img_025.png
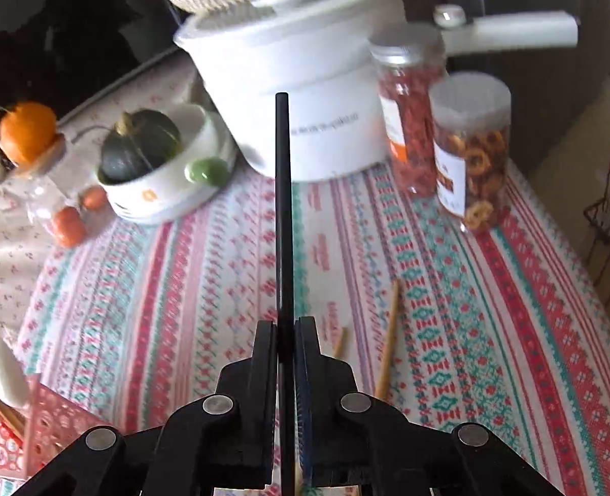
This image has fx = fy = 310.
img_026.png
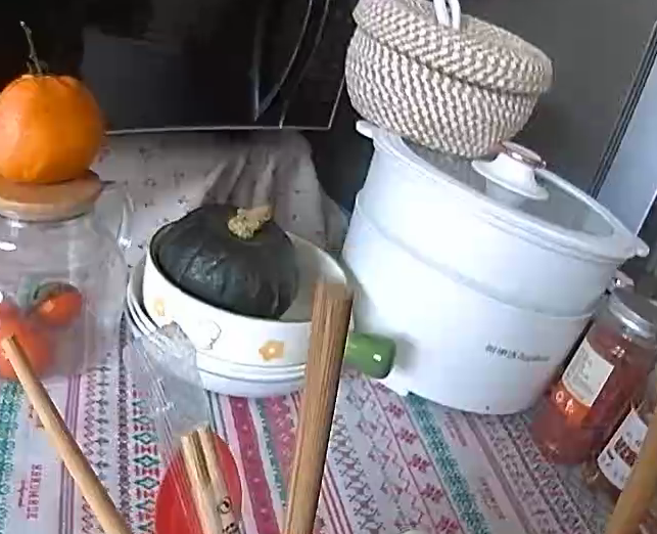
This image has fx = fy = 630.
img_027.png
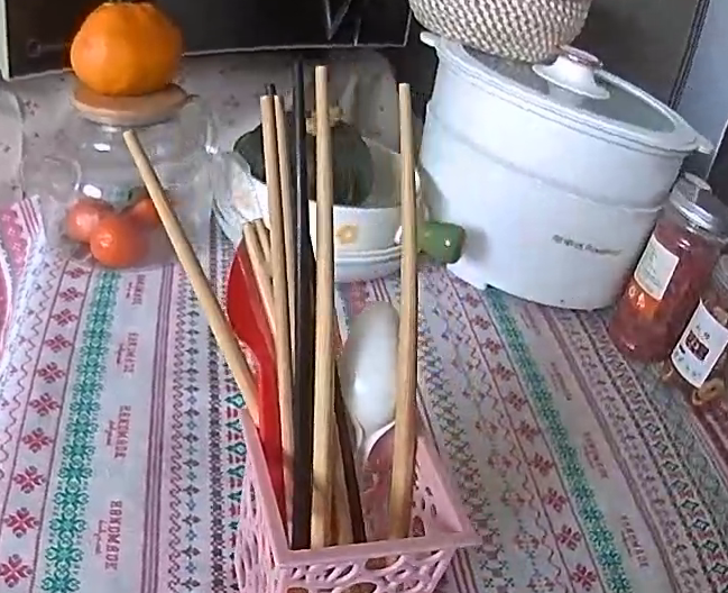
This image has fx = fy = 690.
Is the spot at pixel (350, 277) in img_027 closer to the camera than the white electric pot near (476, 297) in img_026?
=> No
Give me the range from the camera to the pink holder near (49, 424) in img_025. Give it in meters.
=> 0.18
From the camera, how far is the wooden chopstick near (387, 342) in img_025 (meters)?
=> 0.26
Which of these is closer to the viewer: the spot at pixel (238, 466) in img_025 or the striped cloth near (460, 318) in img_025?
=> spot at pixel (238, 466) in img_025
